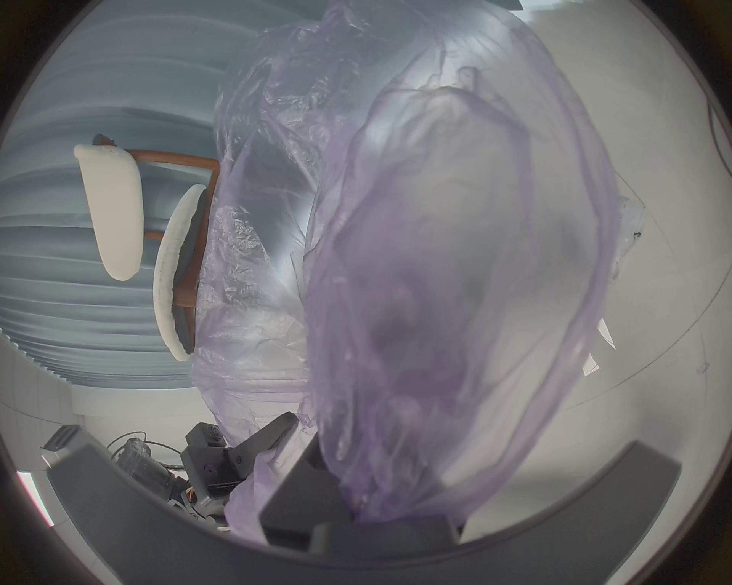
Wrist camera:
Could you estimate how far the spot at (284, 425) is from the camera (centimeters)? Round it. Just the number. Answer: 14
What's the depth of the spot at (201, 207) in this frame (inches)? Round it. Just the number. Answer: 12
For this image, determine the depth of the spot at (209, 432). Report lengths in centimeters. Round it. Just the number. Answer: 14
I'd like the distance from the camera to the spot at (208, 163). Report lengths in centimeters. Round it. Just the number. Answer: 36
